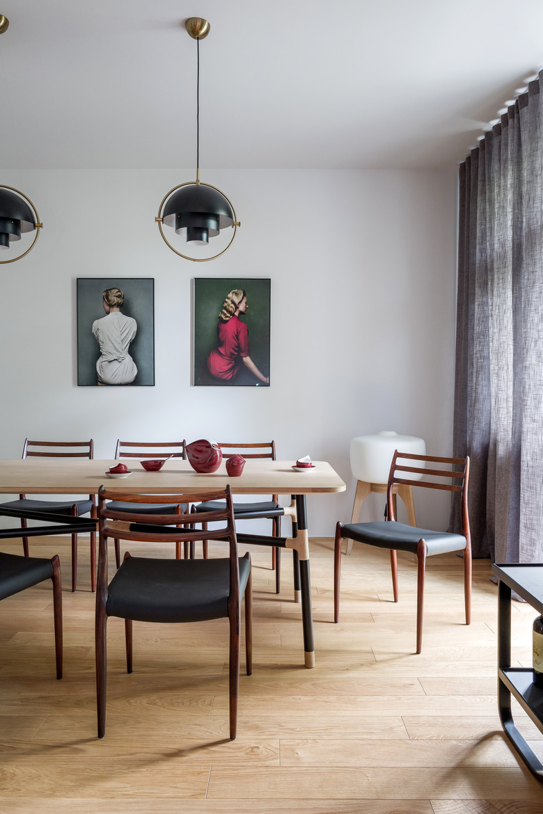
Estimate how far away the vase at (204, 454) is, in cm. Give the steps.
Edge pixels: (186, 455), (222, 455)
True size ~ 16.1 cm
Size in the image = 222 - 186 = 36 px
Focal length ~ 630 px
Depth = focal length * true size / size in the image = 630 * 16.1 / 36 = 281.8 cm
